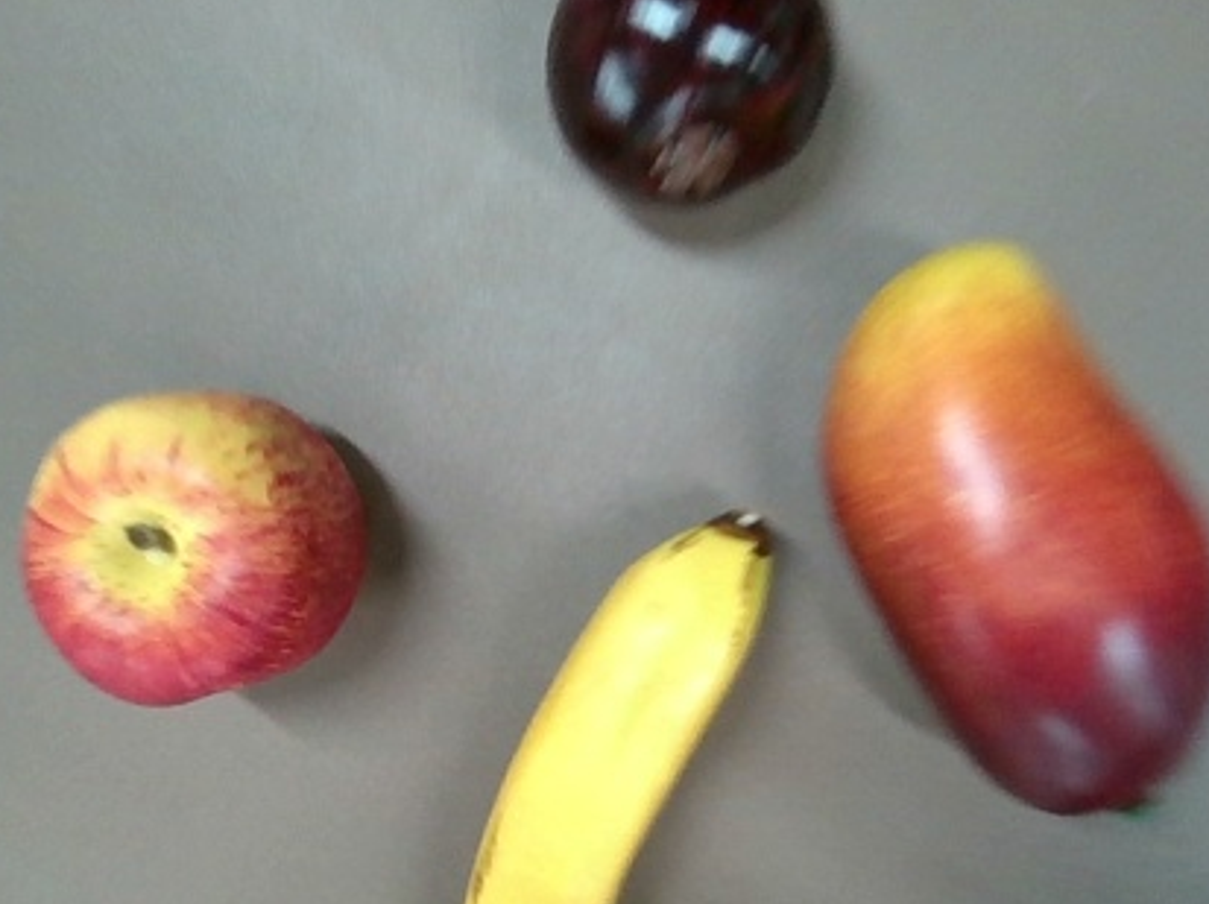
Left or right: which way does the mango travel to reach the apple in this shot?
Left
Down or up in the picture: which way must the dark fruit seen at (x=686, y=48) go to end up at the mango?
Down
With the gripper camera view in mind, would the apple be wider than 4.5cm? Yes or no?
Yes
